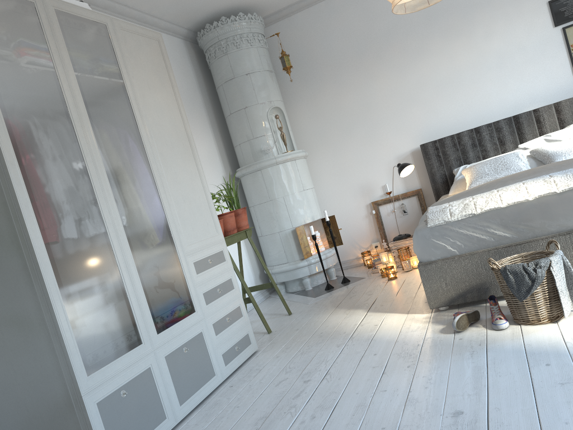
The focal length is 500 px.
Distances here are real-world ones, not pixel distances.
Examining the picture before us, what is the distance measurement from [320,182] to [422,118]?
124 centimetres

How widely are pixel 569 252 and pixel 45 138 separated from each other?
3.41m

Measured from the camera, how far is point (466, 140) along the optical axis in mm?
4642

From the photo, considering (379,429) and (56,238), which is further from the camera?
(56,238)

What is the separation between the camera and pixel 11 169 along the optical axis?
6.42 ft

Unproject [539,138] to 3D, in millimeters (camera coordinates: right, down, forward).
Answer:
(2244, -763, 4398)

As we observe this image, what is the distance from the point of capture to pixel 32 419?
2120 mm

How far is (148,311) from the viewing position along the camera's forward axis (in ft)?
8.06

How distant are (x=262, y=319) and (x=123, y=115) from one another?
1951 millimetres

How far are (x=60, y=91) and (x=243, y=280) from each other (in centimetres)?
213

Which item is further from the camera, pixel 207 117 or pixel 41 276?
pixel 207 117

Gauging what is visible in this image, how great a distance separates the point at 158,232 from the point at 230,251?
1.37 m

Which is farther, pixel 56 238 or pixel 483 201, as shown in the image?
pixel 56 238

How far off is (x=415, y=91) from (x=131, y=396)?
392 centimetres

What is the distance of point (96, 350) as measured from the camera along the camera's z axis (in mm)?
3066

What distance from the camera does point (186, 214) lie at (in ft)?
9.72

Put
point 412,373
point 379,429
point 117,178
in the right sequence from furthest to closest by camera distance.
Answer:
point 117,178 → point 412,373 → point 379,429

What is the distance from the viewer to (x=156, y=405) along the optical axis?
2.35m

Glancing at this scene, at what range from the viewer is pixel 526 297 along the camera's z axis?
7.51 ft

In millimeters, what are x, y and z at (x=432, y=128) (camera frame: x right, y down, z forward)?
(1442, -942, 4890)

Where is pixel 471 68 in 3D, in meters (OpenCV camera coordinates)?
(1.75, -1.47, 4.68)

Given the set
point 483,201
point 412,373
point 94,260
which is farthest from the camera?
point 94,260

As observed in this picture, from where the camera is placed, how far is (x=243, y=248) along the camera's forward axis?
5037 mm
